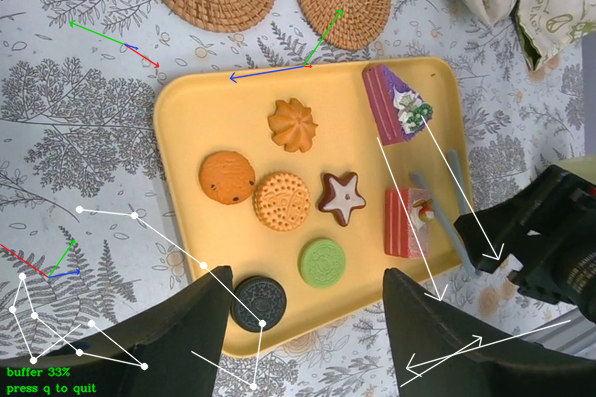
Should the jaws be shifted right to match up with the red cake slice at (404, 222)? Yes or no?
Yes.
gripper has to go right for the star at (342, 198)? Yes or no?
Yes.
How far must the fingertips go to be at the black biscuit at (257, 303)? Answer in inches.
Approx. 7.0 inches.
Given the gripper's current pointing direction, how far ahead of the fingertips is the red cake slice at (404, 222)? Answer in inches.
Approx. 6.1 inches.
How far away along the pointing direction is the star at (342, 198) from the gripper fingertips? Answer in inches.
Approx. 6.3 inches.
